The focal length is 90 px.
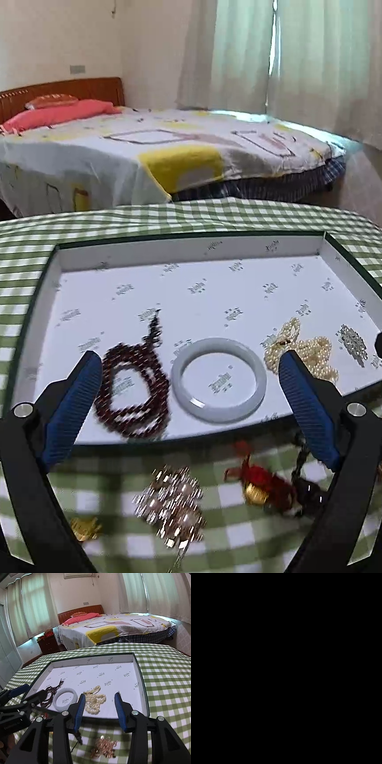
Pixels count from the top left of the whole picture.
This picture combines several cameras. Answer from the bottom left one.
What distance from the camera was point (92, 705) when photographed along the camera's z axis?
0.183m

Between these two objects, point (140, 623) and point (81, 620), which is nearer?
point (140, 623)

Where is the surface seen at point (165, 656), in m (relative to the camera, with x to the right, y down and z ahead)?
(0.266, -0.051, 0.269)

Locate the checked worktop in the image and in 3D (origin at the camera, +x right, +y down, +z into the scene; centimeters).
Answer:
(175, 684), at (21.4, 4.0, 16.7)

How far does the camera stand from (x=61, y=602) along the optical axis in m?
1.885

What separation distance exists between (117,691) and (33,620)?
2.565 metres

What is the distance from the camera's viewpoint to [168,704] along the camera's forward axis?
0.136 m

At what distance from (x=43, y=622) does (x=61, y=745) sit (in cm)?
258.7

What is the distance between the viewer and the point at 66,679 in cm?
28.1

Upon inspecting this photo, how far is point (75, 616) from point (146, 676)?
7.353 feet

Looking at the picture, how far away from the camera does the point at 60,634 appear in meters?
1.688

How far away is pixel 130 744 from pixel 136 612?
1.946 meters

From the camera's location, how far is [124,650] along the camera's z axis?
411mm

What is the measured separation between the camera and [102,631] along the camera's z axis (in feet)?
1.724

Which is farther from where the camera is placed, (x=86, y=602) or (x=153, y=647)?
(x=86, y=602)

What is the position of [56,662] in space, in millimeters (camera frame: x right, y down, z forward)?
(-165, -25, 353)

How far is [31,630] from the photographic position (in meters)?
1.716

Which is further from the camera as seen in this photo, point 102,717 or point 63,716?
point 102,717
